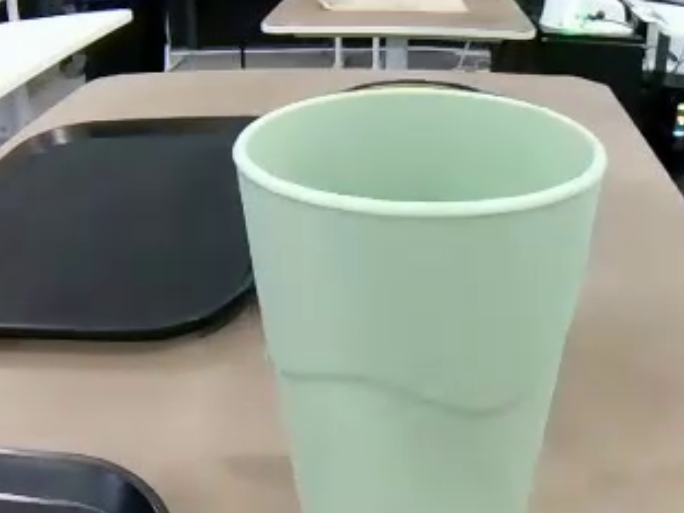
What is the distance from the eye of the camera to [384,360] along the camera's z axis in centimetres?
16.9

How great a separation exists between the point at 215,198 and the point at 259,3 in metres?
4.006

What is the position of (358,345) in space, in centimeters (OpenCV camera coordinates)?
(0.3, 1.9, 16.9)

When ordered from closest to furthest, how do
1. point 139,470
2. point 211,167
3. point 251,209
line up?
point 251,209
point 139,470
point 211,167

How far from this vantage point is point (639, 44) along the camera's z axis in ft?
5.574

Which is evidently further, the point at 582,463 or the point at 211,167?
the point at 211,167

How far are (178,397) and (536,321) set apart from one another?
23.0 cm

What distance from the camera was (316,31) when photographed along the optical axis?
1670 mm

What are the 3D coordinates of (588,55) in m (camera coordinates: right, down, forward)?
(0.552, -0.469, 1.720)

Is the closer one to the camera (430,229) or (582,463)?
(430,229)

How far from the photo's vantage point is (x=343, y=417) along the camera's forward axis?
0.183 metres

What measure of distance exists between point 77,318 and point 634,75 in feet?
5.299

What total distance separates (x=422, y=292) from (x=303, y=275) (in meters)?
0.025

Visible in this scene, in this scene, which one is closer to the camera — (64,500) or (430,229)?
(430,229)

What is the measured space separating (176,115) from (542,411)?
632 mm

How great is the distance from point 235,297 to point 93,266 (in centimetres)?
11.0

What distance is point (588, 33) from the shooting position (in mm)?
1693

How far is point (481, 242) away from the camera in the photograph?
0.152 m

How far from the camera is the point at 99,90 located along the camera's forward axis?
868mm

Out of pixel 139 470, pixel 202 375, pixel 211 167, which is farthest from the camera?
pixel 211 167

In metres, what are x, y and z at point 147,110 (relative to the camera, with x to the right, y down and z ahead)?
(-0.198, -0.148, 0.782)

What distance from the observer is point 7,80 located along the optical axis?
0.988 metres

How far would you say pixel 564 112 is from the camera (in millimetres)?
742
